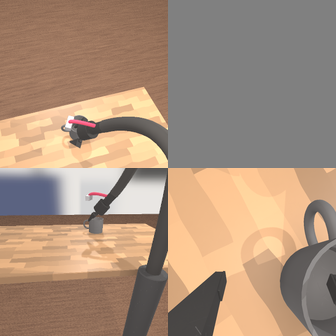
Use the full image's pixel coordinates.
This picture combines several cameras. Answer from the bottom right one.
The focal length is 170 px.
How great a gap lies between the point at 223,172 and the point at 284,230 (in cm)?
9.8

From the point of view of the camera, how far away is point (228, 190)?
19.7cm

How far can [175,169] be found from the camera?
19.8cm

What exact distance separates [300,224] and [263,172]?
0.249 feet

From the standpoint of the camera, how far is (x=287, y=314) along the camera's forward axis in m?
0.188

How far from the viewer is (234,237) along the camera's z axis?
7.61 inches

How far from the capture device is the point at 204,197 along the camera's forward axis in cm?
19.6

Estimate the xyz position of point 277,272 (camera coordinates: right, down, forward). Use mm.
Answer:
(29, 24, 191)

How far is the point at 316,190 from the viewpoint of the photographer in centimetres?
19.7

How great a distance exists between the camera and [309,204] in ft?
0.482

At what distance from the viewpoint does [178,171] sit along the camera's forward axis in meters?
0.198

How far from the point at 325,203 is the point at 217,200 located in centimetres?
12.0

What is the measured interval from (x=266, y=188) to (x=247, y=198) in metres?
0.025

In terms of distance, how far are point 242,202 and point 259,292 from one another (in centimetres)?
10.6

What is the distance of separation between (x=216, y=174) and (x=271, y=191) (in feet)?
0.220

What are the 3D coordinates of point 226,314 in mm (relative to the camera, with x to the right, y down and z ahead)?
(-29, 69, 188)

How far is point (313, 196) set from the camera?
19.7cm

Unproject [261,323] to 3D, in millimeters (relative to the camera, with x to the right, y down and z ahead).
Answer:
(11, 80, 187)
